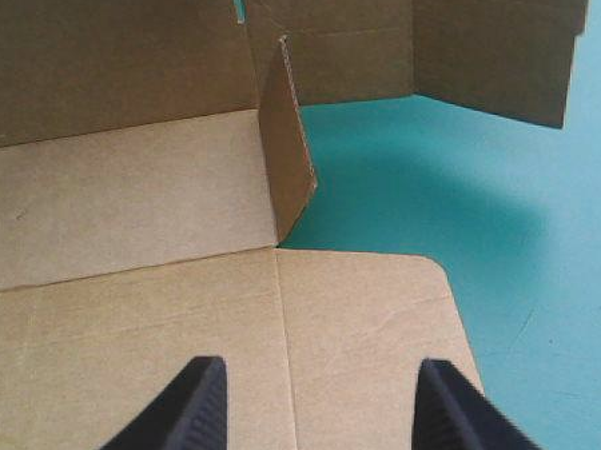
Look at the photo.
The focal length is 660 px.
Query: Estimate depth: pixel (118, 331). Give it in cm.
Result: 39.3
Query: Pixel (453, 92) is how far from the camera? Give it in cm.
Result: 45.8
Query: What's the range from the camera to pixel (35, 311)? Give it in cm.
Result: 40.6
